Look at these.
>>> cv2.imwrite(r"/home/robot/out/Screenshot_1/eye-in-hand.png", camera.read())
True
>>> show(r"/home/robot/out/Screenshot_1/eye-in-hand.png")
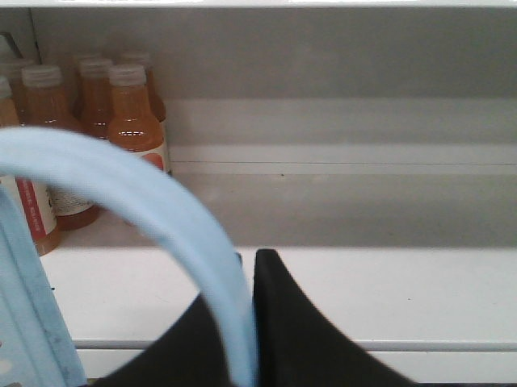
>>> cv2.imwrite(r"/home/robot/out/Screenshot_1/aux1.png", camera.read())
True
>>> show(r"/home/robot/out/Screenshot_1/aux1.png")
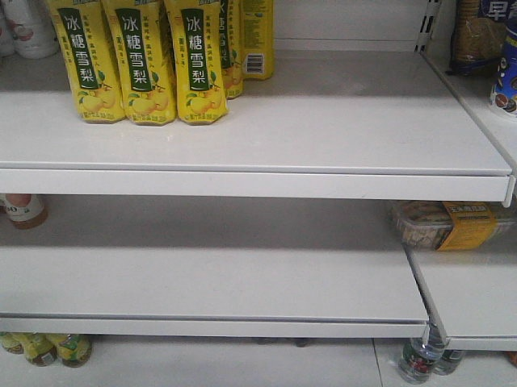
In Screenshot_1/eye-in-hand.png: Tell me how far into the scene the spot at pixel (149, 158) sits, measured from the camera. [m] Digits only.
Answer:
0.478
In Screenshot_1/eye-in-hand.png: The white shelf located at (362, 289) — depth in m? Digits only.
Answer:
0.410
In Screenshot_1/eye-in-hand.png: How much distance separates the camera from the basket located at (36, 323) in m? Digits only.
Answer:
0.158
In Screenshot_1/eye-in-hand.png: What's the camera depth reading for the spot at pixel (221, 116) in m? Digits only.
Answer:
0.647
